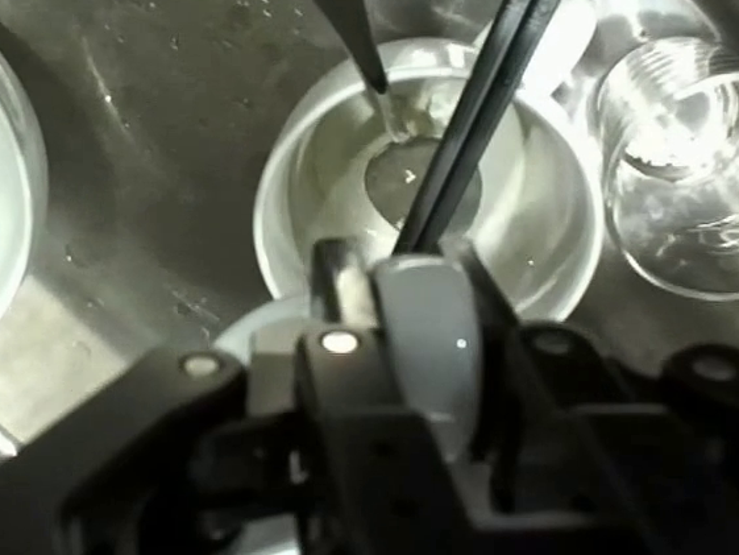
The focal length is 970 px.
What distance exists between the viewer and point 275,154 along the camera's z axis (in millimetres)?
299

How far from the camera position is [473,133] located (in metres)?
0.289

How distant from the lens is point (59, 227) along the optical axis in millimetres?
404

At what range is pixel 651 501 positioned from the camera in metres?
0.094

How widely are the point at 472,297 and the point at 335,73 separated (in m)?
0.177

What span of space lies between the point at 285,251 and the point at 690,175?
0.156 m

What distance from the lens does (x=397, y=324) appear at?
0.144m

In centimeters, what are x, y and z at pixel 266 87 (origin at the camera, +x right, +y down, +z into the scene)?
(-4.0, -7.5, 37.4)

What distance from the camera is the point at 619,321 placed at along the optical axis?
0.411 m

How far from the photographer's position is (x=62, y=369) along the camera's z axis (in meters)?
0.436

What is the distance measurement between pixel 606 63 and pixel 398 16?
7.7cm

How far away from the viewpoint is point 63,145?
1.268 ft

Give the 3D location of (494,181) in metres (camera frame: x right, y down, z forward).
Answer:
(0.046, -0.037, 0.374)

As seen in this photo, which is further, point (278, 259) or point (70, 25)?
point (70, 25)

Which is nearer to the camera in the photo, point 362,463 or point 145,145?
point 362,463

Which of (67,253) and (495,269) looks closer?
(495,269)

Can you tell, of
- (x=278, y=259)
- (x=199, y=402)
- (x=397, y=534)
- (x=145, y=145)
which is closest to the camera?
(x=397, y=534)

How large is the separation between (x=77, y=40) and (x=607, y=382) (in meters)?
0.299

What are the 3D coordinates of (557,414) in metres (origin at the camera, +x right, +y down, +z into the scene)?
(0.021, 0.015, 0.114)

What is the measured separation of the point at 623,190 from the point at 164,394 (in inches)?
11.55

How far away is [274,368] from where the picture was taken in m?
0.131

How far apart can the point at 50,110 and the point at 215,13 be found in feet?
0.266

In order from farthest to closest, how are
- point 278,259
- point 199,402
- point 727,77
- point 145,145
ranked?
point 145,145
point 727,77
point 278,259
point 199,402
